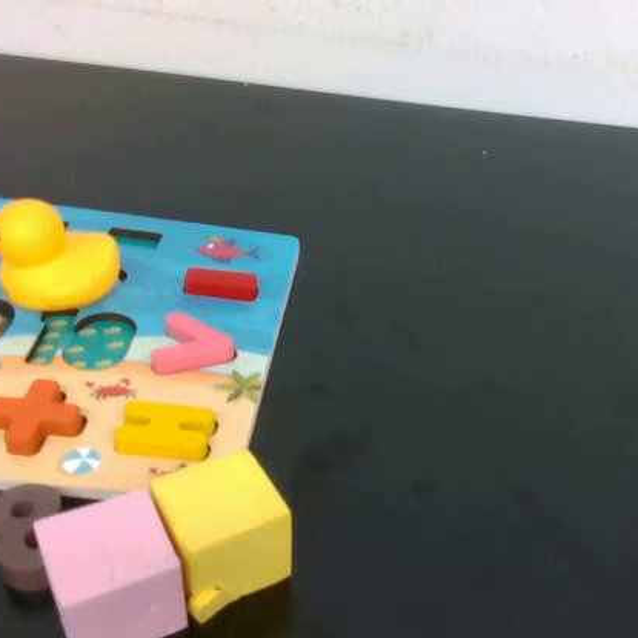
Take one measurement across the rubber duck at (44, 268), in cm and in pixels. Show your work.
Physical span ≈ 3.7 cm
Opposite edges: (24, 308), (65, 229)
Apparent span = √((65 - 24)² + (308 - 229)²) = 89 px
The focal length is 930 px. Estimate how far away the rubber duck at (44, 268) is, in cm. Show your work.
Depth = focal length × physical span / apparent span = 930 × 3.7 / 89 = 38.7 cm
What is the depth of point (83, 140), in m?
0.514
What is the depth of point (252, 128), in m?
0.547
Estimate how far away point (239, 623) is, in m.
0.310
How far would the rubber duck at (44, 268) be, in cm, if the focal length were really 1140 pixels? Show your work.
Depth = focal length × physical span / apparent span = 1140 × 3.7 / 89 = 47.4 cm
